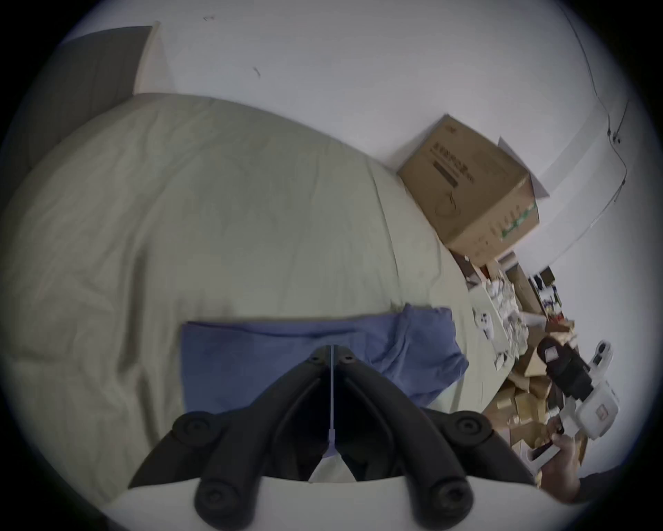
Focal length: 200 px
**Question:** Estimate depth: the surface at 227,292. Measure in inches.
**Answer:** It's roughly 8.0 inches from the lens.

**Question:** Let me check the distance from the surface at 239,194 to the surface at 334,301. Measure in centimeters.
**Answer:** About 23.9 centimeters apart.

